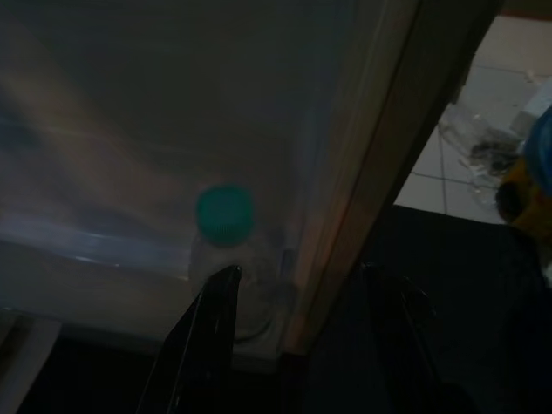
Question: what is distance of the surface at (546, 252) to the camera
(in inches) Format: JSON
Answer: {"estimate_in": 27.8}

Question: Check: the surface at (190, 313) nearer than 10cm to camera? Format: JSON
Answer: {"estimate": true}

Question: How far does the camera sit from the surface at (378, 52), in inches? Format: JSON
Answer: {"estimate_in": 5.1}

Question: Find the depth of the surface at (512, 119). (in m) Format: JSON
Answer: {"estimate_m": 0.892}

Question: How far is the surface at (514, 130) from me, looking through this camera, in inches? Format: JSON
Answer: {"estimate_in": 34.3}

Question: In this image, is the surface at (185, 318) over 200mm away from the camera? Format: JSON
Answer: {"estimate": false}

